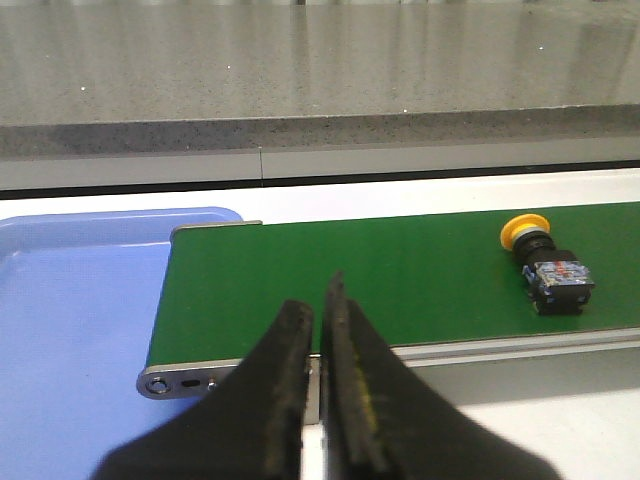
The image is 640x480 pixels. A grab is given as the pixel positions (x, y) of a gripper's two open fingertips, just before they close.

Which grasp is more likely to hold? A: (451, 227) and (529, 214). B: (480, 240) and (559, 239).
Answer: B

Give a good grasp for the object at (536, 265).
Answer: [[481, 257], [559, 233]]

